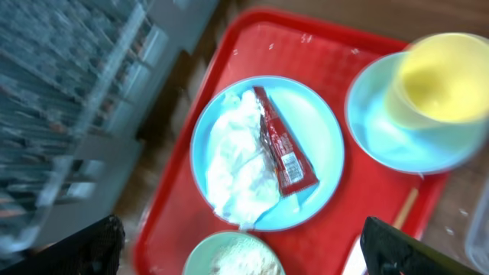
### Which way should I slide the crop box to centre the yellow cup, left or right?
right

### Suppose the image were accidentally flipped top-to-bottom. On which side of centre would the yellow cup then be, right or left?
right

